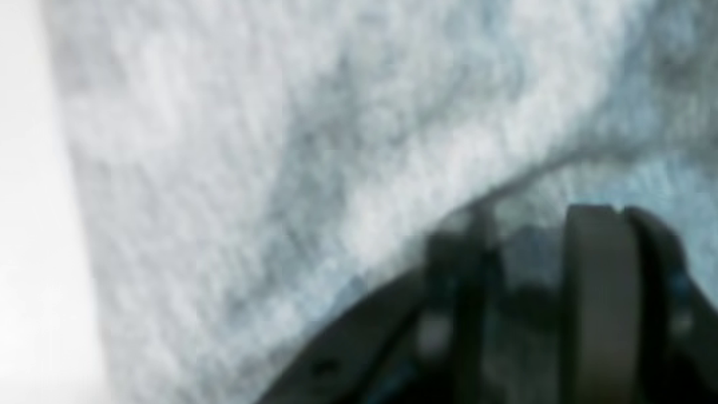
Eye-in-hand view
Q1. Is the distance from the camera to point <141, 169> smaller than the distance from the camera to point <385, 349>?
[1] Yes
[2] No
A1. 2

Q2. Need depth of the T-shirt at <619, 10> from the camera.
[1] 10.9 cm
[2] 19.5 cm
[3] 35.1 cm
A2. 1

Q3. How far away from the viewer does point <361, 121> sit?
[1] 10.9 cm
[2] 16.2 cm
A3. 1

